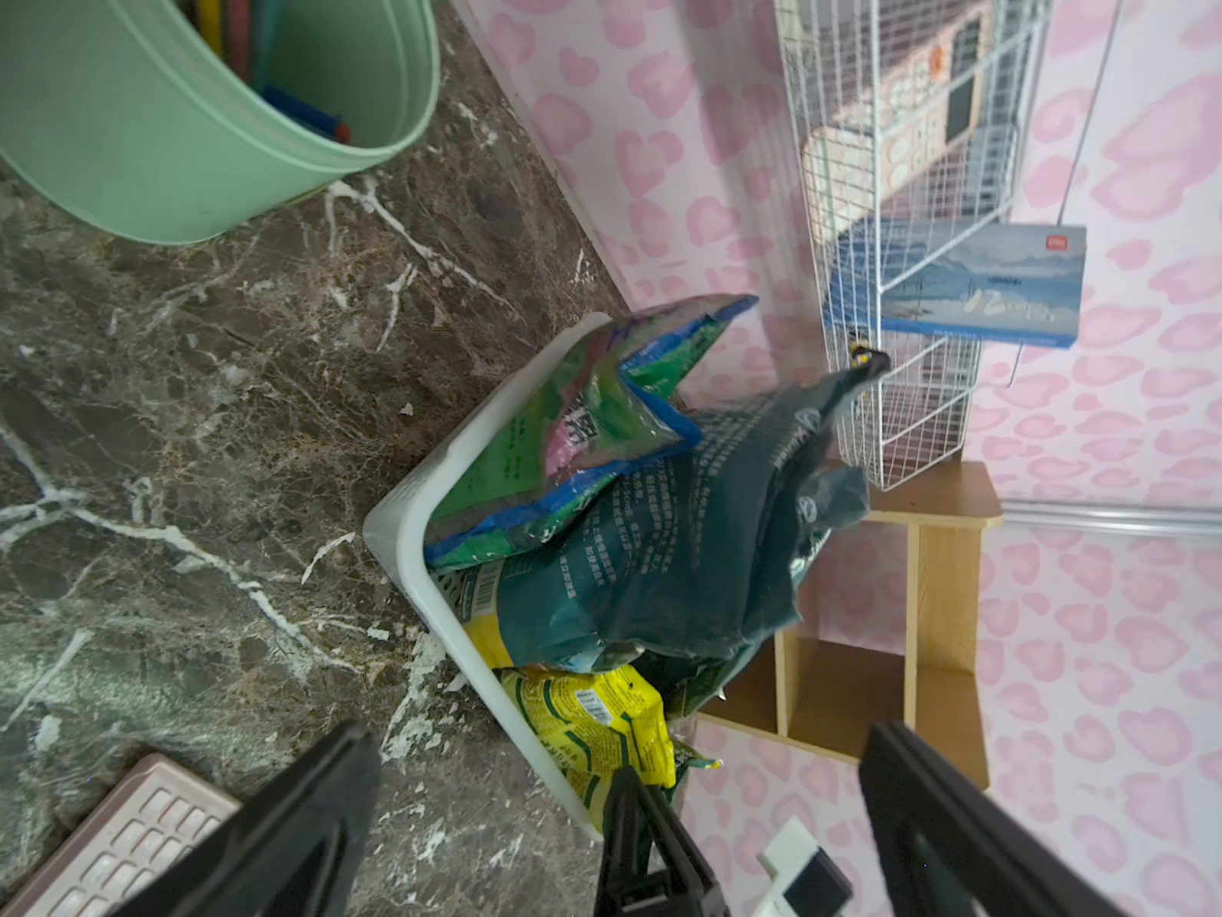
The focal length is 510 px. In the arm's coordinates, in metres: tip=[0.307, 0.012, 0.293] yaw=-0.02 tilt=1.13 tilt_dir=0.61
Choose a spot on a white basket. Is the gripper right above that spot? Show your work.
White basket: pixel (420, 590)
Where the gripper would land: (95, 608)
Error right in the image ≈ 0.093 m
Error up in the image ≈ 0.004 m
Image right, in the arm's axes = (cos(yaw), sin(yaw)) = (cos(-0.02), sin(-0.02)) = (1.000, -0.020)
Image up, in the arm's axes = (-sin(yaw), cos(yaw)) = (0.020, 1.000)
Move = error right × image right + error up × image up = 0.093 × (1.000, -0.020) + 0.004 × (0.020, 1.000) = (0.093, 0.002) m
New position = tip + move = (0.307, 0.012) + (0.093, 0.002) = (0.400, 0.014) m
Distance to move = √(0.093² + 0.002²) = 0.093 m
Lined up (within 0.02 m)? 0.093 ≥ 0.02, so no
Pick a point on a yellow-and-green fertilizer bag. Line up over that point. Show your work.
Yellow-and-green fertilizer bag: pixel (599, 724)
Where the gripper would land: (95, 608)
Error right in the image ≈ 0.222 m
Error up in the image ≈ -0.095 m
Image right, in the arm's axes = (cos(yaw), sin(yaw)) = (cos(-0.02), sin(-0.02)) = (1.000, -0.020)
Image up, in the arm's axes = (-sin(yaw), cos(yaw)) = (0.020, 1.000)
Move = error right × image right + error up × image up = 0.222 × (1.000, -0.020) + (-0.095) × (0.020, 1.000) = (0.220, -0.099) m
New position = tip + move = (0.307, 0.012) + (0.220, -0.099) = (0.527, -0.087) m
Distance to move = √(0.220² + (-0.099)²) = 0.241 m
Lined up to begin with (within 0.02 m)? 0.241 ≥ 0.02, so no
